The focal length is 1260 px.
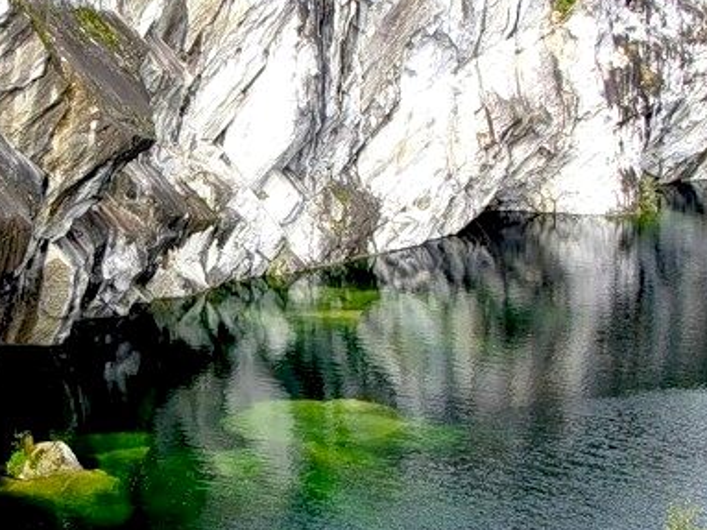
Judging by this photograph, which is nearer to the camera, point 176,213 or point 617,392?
point 617,392

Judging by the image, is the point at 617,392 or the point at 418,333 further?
the point at 418,333

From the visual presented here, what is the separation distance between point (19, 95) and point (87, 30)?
7.25m

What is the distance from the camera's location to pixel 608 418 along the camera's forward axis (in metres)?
52.6

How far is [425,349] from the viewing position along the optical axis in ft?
209

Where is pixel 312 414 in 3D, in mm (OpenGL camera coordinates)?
(-1713, -6237, -52535)

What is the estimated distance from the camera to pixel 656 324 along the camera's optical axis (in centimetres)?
6889

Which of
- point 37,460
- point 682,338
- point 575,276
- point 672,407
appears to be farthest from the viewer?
point 575,276

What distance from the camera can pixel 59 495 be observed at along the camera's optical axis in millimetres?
41601

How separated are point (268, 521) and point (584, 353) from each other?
26.9 meters

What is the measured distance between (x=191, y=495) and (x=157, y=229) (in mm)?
27057

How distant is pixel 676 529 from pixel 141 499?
21.3m

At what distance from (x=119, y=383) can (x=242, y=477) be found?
13954mm

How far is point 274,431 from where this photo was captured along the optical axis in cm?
5035

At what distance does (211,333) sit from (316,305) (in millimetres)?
8939

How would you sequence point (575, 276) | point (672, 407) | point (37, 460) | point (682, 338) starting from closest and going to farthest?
1. point (37, 460)
2. point (672, 407)
3. point (682, 338)
4. point (575, 276)

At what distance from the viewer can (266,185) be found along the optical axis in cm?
7801

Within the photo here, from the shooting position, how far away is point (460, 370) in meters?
60.2

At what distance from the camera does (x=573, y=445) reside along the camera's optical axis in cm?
4874

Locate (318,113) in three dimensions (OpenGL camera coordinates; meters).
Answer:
(-2.24, 9.55, -79.43)

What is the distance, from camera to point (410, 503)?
138 feet

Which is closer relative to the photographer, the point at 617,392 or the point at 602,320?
the point at 617,392

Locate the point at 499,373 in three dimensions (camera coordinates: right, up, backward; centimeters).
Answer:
(669, -505, -5944)
